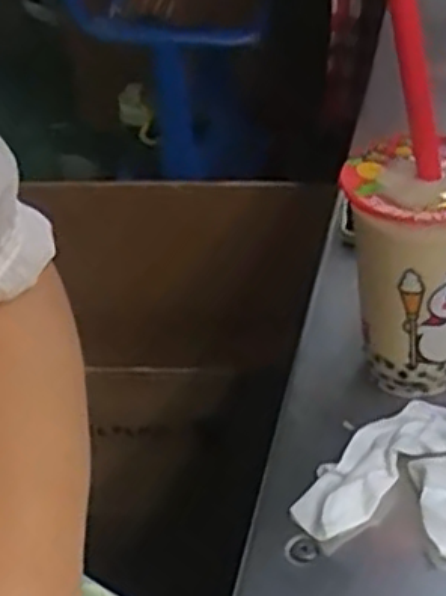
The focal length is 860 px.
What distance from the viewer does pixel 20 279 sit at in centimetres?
30.0

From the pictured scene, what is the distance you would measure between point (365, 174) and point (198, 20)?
1.058m

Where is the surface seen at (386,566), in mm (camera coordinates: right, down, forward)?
(84, 139, 428)

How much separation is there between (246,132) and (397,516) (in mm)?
1347

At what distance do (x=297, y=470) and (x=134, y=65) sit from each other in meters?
1.171

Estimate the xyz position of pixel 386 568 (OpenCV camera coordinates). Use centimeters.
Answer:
(8.4, 14.0, 42.8)

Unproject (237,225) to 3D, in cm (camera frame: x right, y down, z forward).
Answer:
(1.9, -8.3, 103.7)

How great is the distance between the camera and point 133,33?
1.489m

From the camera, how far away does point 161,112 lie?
5.090ft

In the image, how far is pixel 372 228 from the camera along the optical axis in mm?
445

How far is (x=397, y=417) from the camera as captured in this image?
1.608ft

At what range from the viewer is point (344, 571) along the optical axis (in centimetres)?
43.0

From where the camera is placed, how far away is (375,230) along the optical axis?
44.3cm

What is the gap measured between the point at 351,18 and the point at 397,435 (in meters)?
0.947

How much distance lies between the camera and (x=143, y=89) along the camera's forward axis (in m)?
1.542

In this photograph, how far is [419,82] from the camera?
0.430 m

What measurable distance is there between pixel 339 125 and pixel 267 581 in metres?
1.066

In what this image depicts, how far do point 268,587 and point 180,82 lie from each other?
1.251 m
